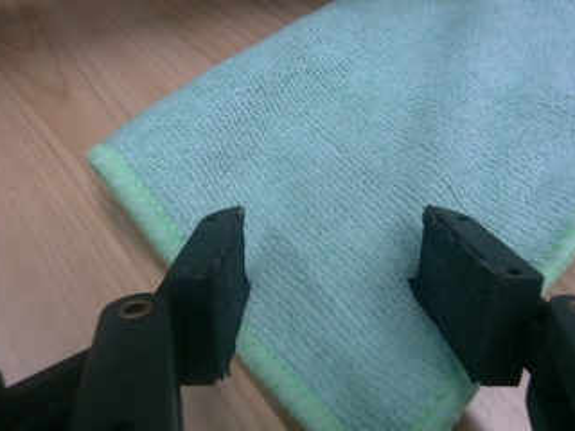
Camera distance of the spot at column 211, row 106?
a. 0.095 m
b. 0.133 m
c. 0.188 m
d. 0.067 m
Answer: b
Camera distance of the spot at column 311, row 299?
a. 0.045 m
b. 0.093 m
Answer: b
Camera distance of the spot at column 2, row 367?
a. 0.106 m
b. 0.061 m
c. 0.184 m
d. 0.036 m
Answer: a
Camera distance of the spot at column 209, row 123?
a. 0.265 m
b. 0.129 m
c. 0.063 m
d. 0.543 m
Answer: b
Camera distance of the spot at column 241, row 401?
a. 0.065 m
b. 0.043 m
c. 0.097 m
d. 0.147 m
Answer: c
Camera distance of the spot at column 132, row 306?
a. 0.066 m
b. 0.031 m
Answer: a
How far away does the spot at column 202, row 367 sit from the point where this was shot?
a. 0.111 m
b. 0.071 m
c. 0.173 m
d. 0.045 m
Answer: b
